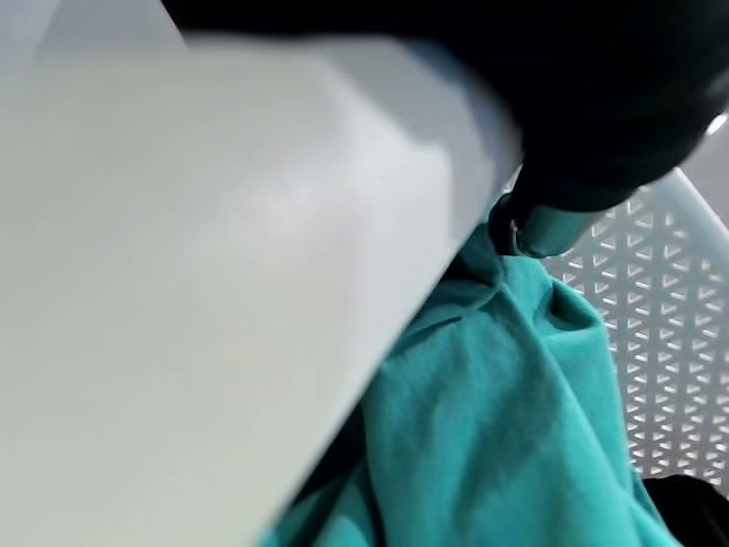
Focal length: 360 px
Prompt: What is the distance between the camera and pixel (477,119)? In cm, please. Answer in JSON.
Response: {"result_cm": 5.5}

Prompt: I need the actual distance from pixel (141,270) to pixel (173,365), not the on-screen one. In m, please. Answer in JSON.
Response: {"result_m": 0.010}

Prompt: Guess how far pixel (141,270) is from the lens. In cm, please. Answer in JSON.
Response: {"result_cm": 3.6}

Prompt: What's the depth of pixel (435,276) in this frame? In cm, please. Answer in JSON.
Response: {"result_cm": 5.5}

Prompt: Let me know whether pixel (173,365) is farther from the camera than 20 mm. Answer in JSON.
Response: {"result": true}

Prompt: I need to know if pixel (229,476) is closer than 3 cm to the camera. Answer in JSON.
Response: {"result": false}

